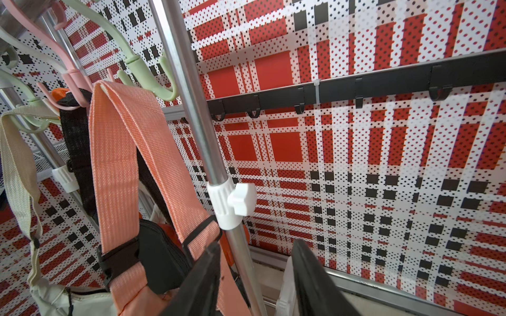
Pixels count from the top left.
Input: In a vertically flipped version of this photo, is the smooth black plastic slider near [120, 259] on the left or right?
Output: Left
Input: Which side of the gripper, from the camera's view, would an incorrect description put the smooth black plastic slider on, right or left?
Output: Right
